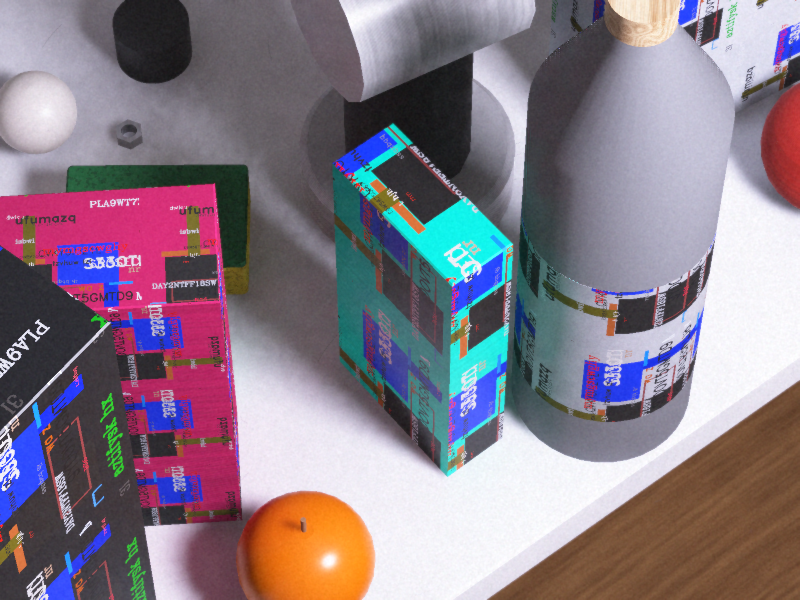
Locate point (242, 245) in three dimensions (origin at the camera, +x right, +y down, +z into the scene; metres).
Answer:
(-0.078, -0.027, 1.451)

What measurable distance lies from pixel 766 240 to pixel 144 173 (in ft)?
1.04

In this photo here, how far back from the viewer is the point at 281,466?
142.1 centimetres

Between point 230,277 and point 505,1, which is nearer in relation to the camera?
point 505,1

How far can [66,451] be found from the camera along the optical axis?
1.13m

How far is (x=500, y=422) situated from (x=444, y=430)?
4.1cm

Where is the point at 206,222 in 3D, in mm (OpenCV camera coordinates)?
(-83, -33, 1258)

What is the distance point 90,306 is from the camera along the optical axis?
1236 millimetres

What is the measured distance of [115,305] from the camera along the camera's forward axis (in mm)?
1236

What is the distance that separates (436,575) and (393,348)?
0.11 m

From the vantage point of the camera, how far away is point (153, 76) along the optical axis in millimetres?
1537

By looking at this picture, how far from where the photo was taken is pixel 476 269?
1.27 m

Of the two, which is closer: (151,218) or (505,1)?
(151,218)

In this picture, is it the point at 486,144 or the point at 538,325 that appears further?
the point at 486,144

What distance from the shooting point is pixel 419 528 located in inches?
55.22

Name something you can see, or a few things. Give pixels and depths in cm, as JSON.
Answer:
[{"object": "box", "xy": [421, 298], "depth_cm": 130.9}, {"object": "bottle", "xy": [617, 231], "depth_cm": 125.0}]

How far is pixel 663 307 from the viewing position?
130.9 cm

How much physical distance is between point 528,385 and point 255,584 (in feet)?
0.55
